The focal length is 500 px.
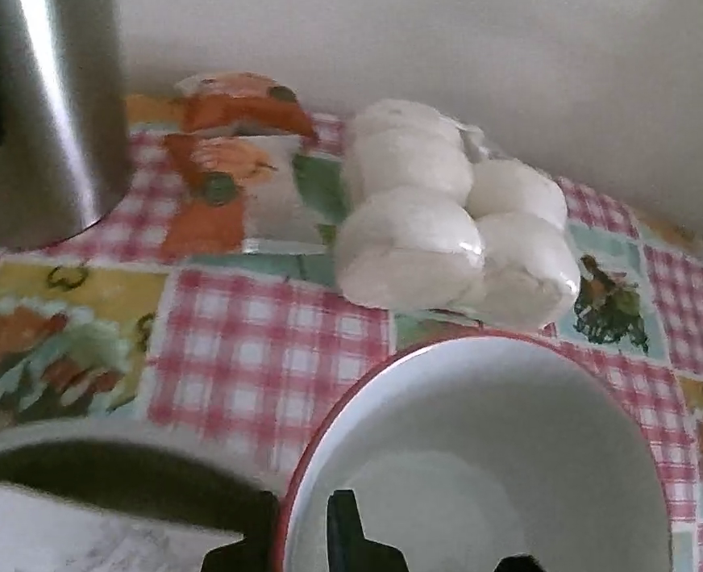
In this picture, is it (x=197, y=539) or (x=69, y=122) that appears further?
(x=69, y=122)

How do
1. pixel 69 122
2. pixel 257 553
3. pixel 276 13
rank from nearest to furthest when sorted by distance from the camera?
pixel 257 553, pixel 69 122, pixel 276 13

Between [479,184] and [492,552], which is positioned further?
[479,184]

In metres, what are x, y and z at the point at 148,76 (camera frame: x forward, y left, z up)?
(0.378, 0.166, 0.189)

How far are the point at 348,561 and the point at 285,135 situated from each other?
0.937ft

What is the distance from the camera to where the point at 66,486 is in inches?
5.91

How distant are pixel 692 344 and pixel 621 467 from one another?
321 millimetres

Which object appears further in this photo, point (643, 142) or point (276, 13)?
point (643, 142)

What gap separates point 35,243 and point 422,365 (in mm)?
259

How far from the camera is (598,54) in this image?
351mm

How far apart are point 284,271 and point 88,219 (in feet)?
0.422

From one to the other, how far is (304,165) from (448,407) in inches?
9.73

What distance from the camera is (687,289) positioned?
39.4cm

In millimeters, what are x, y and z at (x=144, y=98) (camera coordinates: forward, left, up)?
(368, 164, 163)

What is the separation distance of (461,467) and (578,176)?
39.6cm

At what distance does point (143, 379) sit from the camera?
233 mm

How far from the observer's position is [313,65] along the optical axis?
1.254 feet

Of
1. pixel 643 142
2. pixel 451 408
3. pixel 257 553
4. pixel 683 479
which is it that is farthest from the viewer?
pixel 643 142

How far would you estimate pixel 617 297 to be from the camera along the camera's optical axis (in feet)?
1.176

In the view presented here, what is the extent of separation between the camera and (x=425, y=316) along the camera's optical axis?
0.295 m

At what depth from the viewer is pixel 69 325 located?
0.239 metres

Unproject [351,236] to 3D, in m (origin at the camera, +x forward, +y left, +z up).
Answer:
(0.252, 0.000, 0.025)

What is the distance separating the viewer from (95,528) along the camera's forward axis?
0.144 m
